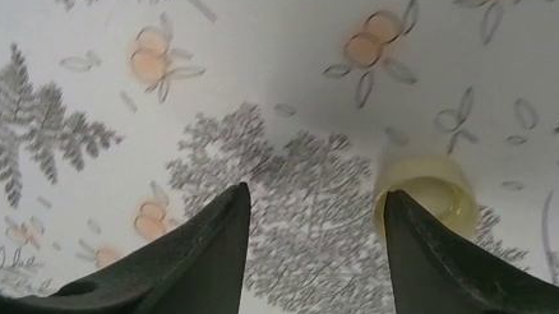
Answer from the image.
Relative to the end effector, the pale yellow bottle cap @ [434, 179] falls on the right.
